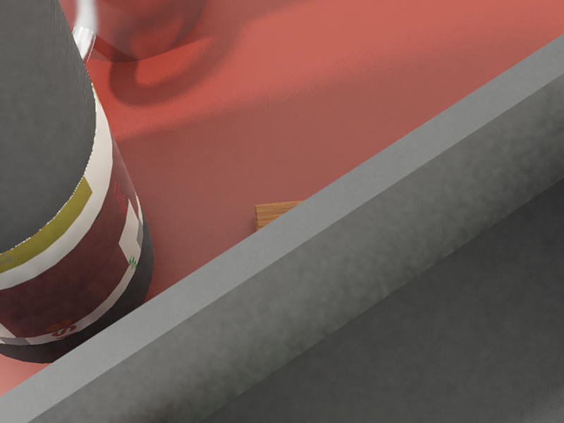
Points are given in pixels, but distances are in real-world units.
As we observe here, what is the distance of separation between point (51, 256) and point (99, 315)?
0.089 metres

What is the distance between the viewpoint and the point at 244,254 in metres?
0.320

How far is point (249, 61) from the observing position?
523mm

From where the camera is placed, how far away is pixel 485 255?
493 mm

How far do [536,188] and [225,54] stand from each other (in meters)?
0.150

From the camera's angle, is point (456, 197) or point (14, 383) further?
point (14, 383)

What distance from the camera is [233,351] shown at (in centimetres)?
39.1

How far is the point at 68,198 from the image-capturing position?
34.0cm

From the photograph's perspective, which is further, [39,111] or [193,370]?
[193,370]

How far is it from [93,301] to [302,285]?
0.313 feet

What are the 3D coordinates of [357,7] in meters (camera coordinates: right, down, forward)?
(0.034, -0.093, 0.531)

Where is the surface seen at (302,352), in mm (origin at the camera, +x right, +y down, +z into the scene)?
(9, 58, 481)

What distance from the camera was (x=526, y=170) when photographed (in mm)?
434

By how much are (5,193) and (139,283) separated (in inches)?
6.76

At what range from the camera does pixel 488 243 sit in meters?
0.494

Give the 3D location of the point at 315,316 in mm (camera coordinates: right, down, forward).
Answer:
(12, 39, 429)

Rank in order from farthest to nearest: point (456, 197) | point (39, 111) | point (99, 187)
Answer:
point (456, 197)
point (99, 187)
point (39, 111)

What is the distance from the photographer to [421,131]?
331 millimetres

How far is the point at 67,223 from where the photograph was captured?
0.352 metres

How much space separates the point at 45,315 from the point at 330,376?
0.127 meters

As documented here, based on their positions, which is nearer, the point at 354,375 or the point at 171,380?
the point at 171,380

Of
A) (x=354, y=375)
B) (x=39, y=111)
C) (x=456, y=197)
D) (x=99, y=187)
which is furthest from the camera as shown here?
(x=354, y=375)

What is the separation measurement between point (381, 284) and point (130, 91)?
0.148 metres
